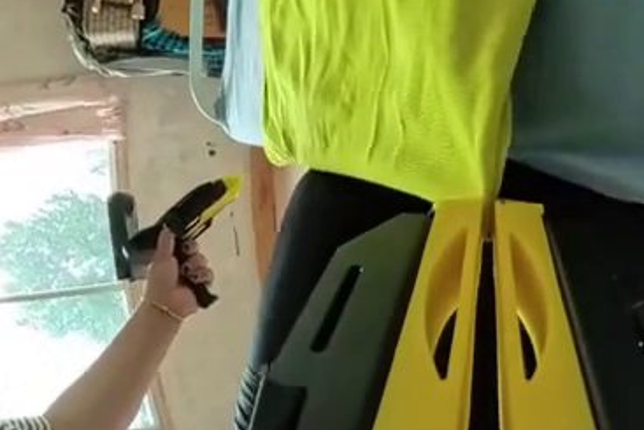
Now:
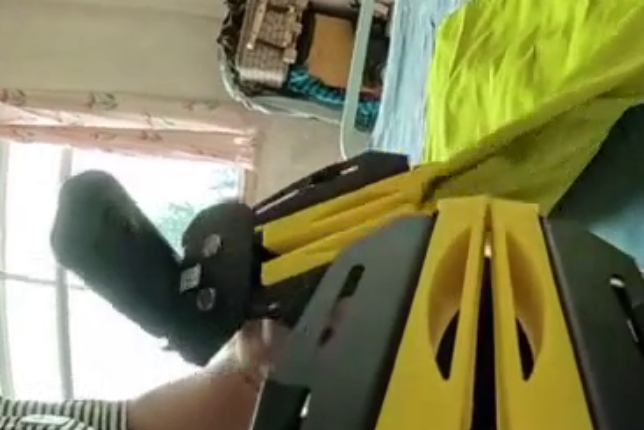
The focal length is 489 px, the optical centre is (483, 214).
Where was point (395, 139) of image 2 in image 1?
[243, 75]
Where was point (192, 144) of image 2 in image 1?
[55, 126]
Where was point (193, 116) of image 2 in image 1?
[51, 96]
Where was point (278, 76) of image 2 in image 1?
[129, 36]
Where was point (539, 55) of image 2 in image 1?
out of view
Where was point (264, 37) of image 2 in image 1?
out of view
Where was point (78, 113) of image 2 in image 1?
out of view
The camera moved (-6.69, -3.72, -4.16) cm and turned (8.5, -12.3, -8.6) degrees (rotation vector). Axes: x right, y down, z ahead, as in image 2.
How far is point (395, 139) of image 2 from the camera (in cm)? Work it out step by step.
Match in image 1: (243, 75)
Lens distortion: too large to triangulate
Depth ≈ 127.2 cm
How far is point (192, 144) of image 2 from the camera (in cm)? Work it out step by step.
Match in image 1: (55, 126)
Lens distortion: too large to triangulate
Depth ≈ 345.8 cm
